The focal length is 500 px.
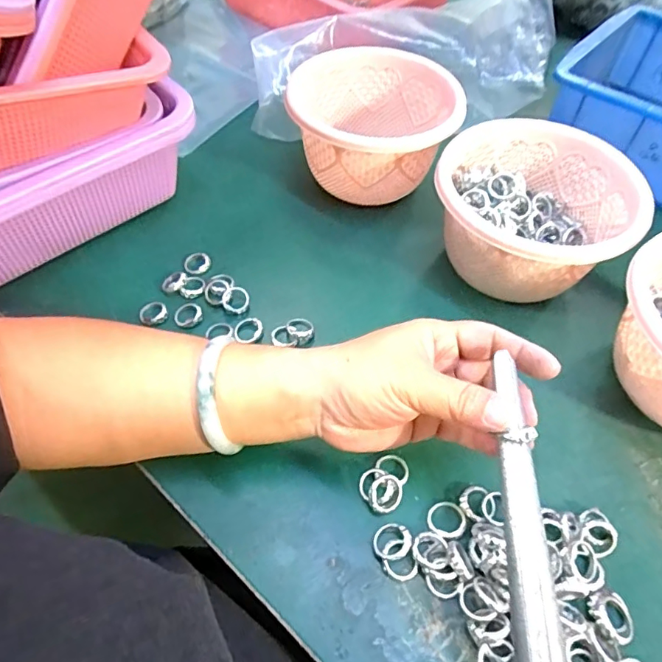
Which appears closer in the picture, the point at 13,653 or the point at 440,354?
the point at 13,653

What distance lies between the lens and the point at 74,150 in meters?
0.36

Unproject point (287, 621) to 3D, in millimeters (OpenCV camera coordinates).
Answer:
(-23, 158, 272)

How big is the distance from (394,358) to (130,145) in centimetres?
25.5

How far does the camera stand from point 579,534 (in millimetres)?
294

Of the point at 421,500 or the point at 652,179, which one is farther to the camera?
the point at 652,179

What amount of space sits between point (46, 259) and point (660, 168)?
0.55m

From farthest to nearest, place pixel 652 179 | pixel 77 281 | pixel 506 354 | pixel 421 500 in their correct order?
pixel 652 179 > pixel 77 281 > pixel 421 500 > pixel 506 354

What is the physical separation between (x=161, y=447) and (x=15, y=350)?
0.09 meters

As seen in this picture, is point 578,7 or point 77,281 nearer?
point 77,281

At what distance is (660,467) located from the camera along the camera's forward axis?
330 millimetres

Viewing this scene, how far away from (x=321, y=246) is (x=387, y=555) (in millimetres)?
258

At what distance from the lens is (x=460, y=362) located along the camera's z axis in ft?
0.94

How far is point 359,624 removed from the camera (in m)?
0.27

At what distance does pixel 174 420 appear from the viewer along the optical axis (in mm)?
275

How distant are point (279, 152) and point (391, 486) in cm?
35.8

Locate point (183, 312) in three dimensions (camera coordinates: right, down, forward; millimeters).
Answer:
(-113, -14, 385)

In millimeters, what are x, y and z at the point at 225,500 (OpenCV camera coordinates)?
(-65, 105, 308)

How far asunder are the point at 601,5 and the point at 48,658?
852mm

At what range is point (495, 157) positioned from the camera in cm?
42.4

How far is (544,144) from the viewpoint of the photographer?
0.41m

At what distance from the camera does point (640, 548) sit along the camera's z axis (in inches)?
11.77

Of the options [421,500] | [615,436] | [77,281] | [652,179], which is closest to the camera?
[421,500]
